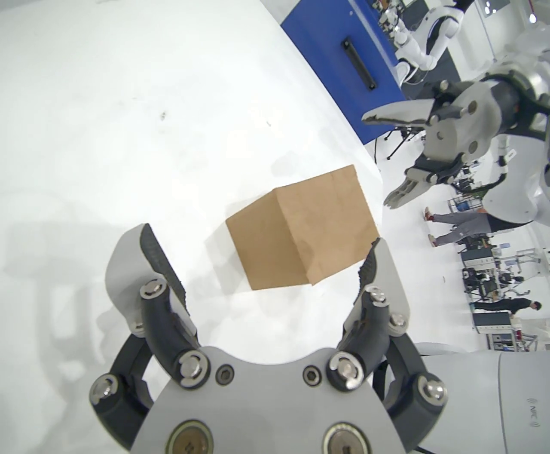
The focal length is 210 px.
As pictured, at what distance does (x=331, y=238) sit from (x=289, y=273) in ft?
0.147

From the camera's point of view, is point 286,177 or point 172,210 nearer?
point 172,210

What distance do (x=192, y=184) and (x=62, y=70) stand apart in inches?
5.48

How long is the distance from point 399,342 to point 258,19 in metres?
0.562

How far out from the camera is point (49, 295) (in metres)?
0.119

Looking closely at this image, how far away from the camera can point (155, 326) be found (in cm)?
6.5

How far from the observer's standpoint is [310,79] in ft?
1.511

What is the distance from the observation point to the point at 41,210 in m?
0.126

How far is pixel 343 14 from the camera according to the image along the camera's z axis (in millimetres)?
439

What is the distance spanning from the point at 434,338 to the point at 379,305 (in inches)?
156.56

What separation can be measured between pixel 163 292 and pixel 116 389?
0.106 feet

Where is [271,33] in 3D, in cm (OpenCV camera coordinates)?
(0.9, -40.8, 40.3)

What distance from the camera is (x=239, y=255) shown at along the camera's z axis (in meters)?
0.214

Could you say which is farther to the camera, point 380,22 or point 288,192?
point 380,22

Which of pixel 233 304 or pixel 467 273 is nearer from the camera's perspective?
pixel 233 304

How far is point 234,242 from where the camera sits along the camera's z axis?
214 mm

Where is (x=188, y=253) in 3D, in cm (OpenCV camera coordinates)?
(-7.0, 1.9, 18.3)

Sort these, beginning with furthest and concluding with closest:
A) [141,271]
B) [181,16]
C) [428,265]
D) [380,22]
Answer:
[428,265] > [380,22] > [181,16] > [141,271]

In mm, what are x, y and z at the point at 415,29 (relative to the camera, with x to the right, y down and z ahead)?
(1427, -1957, 1776)

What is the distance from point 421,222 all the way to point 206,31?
4.569m

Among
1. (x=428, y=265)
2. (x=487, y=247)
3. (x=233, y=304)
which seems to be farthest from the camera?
(x=487, y=247)

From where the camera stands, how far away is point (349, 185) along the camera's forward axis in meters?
0.191

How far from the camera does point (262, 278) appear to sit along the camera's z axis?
0.648 feet
